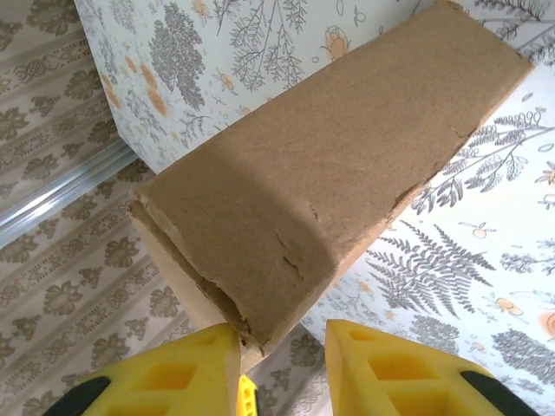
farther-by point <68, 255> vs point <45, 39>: 22 cm
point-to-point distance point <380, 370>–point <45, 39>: 58 cm
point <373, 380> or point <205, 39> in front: Point <373, 380>
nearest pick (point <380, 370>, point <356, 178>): Point <380, 370>
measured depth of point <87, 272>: 68 cm
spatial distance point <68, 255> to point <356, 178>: 75 cm
